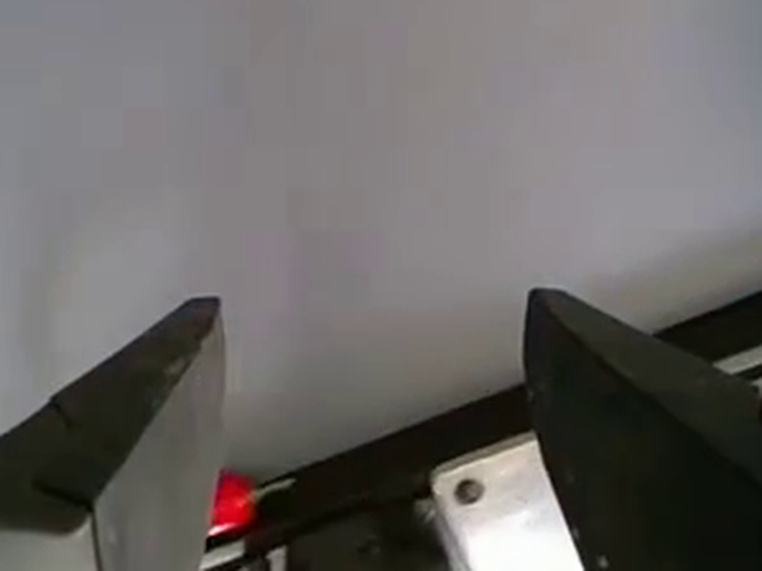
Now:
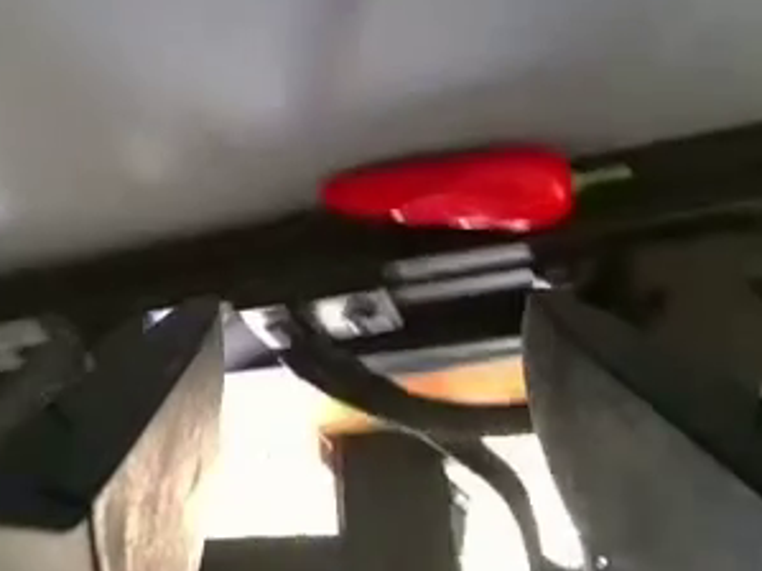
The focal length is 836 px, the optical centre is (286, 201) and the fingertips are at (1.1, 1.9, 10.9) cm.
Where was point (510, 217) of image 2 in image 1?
[214, 525]
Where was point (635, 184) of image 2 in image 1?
[299, 491]
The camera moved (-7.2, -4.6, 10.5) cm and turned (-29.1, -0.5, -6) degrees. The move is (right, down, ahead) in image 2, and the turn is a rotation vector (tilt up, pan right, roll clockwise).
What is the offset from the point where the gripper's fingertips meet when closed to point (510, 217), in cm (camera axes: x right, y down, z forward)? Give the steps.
In image 1: (214, 525)
Lens distortion: small
With the camera's turn undone = (214, 525) rotated by (29.1, 0.5, 6) degrees = (216, 77)
Shift in x = 216 - 510 = -294 px
Pixels from centre = 216 - 286 = -70 px
Depth = (focal length × move right - pixels from centre × move ahead) / shift = (836 × (-7.2) - (-70) × 10.5) / (-294) = (-6019.2 - (-735)) / (-294) = -5284.2 / (-294) = 18.0 cm
Right of the camera = (x - centre x) × depth / focal length = (510 - 286) × 18.0 / 836 = 4.8 cm
Down from the camera = (y - centre y) × depth / focal length = (217 - 201) × 18.0 / 836 = 0.3 cm
From the fingertips = (right, down, depth) - fingertips = (4.8, 0.3, 18.0) - (1.1, 1.9, 10.9) = (3.7, -1.6, 7.1) cm
Would the fingertips close on that exact spot? no
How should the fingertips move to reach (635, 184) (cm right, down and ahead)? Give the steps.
In image 1: (299, 491)
Lens distortion: small
With the camera's turn undone = (299, 491) rotated by (29.1, 0.5, 6) degrees = (299, 55)
Shift in x = 299 - 635 = -336 px
Pixels from centre = 299 - 286 = 13 px
Depth = (focal length × move right - pixels from centre × move ahead) / shift = (836 × (-7.2) - 13 × 10.5) / (-336) = (-6019.2 - 136.5) / (-336) = -6155.7 / (-336) = 18.3 cm
Right of the camera = (x - centre x) × depth / focal length = (635 - 286) × 18.3 / 836 = 7.6 cm
Down from the camera = (y - centre y) × depth / focal length = (184 - 201) × 18.3 / 836 = -0.4 cm
From the fingertips = (right, down, depth) - fingertips = (7.6, -0.4, 18.3) - (1.1, 1.9, 10.9) = (6.5, -2.3, 7.4) cm
Would the fingertips close on that exact spot? no
